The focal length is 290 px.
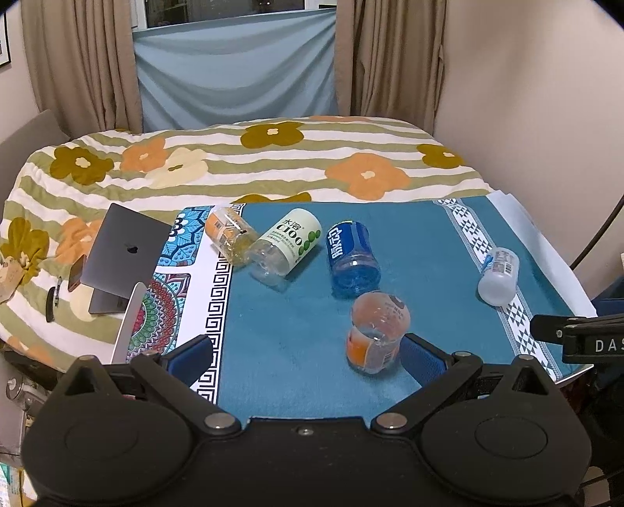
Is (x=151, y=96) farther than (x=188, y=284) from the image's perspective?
Yes

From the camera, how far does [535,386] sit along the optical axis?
0.227 feet

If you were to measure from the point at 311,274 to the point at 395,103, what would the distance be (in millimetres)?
1434

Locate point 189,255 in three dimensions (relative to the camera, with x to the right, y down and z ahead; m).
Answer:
(-0.188, -0.024, 0.442)

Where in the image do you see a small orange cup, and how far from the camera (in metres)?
(230, 234), 0.390 metres

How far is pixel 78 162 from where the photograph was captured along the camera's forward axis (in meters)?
0.890

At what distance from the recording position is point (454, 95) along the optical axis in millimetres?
1122

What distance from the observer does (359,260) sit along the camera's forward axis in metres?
0.347

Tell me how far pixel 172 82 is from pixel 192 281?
57.29 inches

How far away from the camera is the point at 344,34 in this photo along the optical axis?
1.088 m

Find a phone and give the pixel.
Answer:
(76, 275)

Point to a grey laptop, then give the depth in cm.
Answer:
[121, 254], 61.0 cm

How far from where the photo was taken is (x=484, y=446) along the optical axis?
4.5 centimetres

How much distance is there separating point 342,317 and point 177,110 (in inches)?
63.06

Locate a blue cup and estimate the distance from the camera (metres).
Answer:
[353, 259], 0.348 metres

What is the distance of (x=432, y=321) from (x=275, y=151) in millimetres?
894

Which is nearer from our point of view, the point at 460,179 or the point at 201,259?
the point at 201,259

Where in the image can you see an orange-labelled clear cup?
[376,332]

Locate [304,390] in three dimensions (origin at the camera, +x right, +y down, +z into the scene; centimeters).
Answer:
(-0.2, 13.3, 30.5)

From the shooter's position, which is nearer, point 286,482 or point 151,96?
point 286,482

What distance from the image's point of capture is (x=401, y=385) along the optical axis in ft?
0.997

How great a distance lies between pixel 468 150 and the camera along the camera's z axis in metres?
1.143

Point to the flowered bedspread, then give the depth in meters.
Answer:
(273, 164), 0.975 meters
